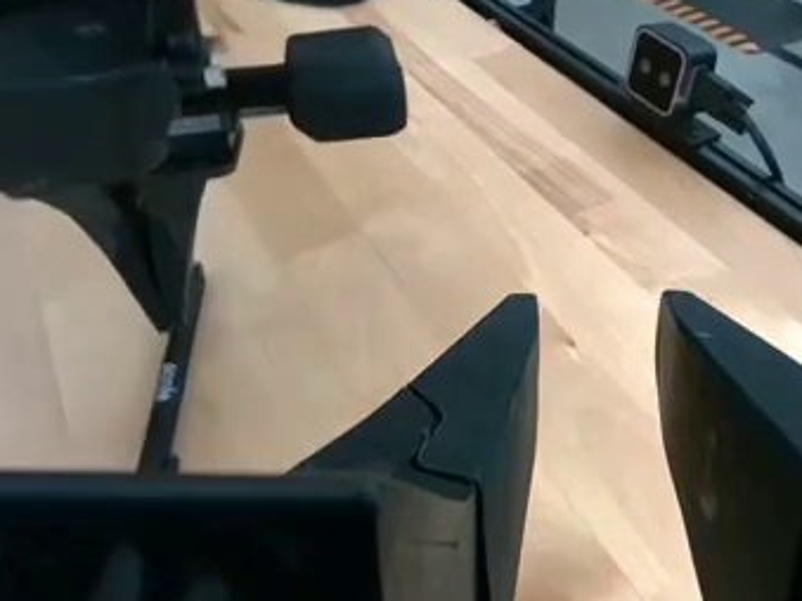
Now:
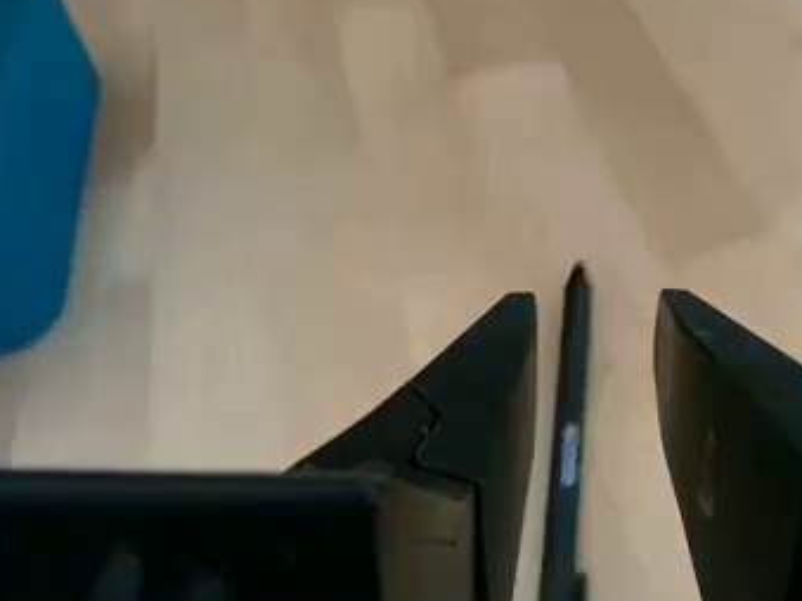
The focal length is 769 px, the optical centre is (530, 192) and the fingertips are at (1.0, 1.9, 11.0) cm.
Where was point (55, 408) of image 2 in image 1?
out of view
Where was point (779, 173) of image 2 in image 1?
[368, 197]
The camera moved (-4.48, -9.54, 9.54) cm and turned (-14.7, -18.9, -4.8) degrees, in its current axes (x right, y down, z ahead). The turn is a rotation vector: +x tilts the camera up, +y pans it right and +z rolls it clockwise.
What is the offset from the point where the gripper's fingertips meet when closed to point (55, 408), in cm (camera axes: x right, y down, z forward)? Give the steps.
In image 1: out of view, so can't triangulate
Estimated depth ≈ 27.0 cm
Right of the camera ≈ -16.9 cm
Down from the camera ≈ 7.7 cm
From the fingertips = (right, down, depth) − fingertips = (-16.9, 7.7, 27.0) − (1.0, 1.9, 11.0) = (-17.9, 5.8, 16.0) cm
Would the fingertips close on that exact spot? no
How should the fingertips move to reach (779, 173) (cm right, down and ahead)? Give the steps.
In image 1: (368, 197)
Lens distortion: small
Without the rotation = (368, 197) rotated by (14.7, 18.9, 4.8) degrees = (633, -8)
Disparity in y = -8 − 173 = -181 px
Pixels from centre = -8 − 192 = -200 px
Depth = (focal length × move down − pixels from centre × move ahead) / disparity = (769 × (-9.54) − (-200) × 9.54) / (-181) = (-7336.26 − (-1908)) / (-181) = -5428.26 / (-181) = 30.0 cm
Right of the camera = (x − centre x) × depth / focal length = (779 − 530) × 30.0 / 769 = 9.7 cm
Down from the camera = (y − centre y) × depth / focal length = (173 − 192) × 30.0 / 769 = -0.7 cm
From the fingertips = (right, down, depth) − fingertips = (9.7, -0.7, 30.0) − (1.0, 1.9, 11.0) = (8.7, -2.6, 19.0) cm
Would the fingertips close on that exact spot? no
